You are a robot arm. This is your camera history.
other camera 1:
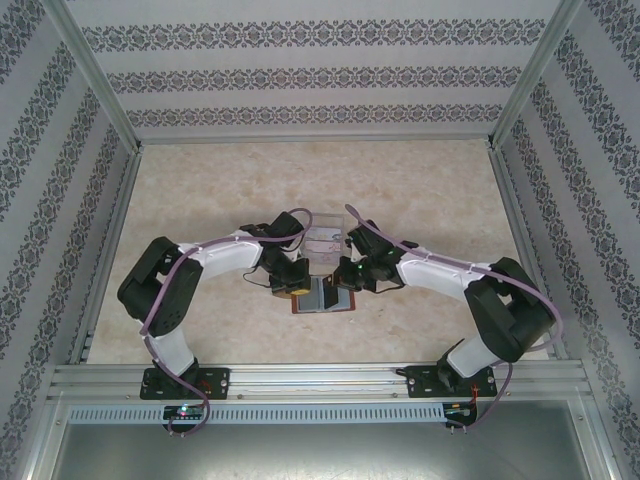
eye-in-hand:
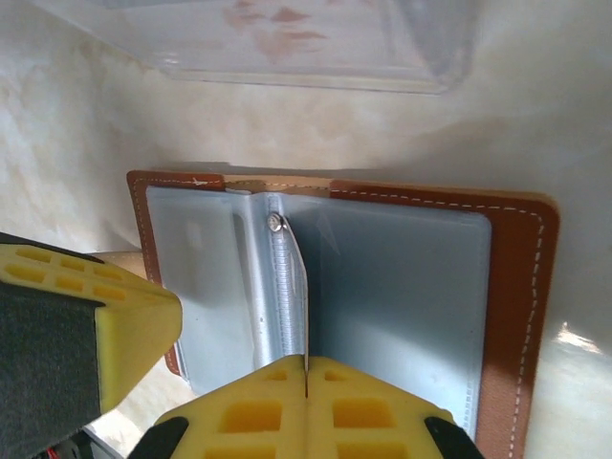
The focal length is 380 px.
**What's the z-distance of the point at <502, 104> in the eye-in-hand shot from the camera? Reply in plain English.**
Approximately 8.5 cm.

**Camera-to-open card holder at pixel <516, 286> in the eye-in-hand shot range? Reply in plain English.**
Roughly 8.9 cm from the viewpoint.

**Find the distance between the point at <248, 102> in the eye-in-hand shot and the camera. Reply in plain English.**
The depth is 12.4 cm.

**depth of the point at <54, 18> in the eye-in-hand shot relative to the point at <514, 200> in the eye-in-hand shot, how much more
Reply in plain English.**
Looks like 8.6 cm.

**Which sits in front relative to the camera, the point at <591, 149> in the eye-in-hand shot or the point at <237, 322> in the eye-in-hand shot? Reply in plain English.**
The point at <591, 149> in the eye-in-hand shot is closer to the camera.

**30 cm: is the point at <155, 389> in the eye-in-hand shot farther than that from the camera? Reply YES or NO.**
NO

